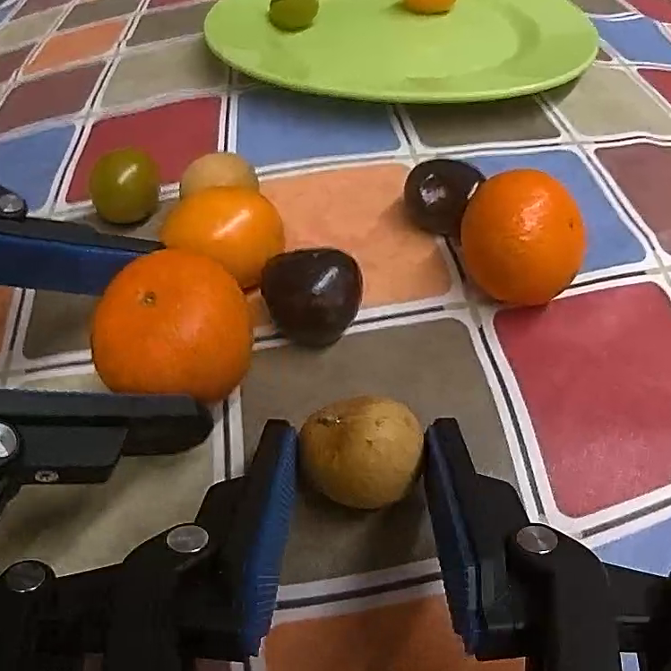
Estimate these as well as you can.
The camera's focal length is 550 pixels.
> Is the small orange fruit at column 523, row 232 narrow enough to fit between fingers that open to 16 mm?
Nope.
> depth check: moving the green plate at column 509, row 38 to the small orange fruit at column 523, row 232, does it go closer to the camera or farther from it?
Closer.
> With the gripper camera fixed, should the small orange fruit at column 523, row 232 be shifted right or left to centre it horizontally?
Left.
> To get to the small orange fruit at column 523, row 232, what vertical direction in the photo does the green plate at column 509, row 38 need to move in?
Down.
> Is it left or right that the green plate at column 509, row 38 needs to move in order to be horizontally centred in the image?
Left.
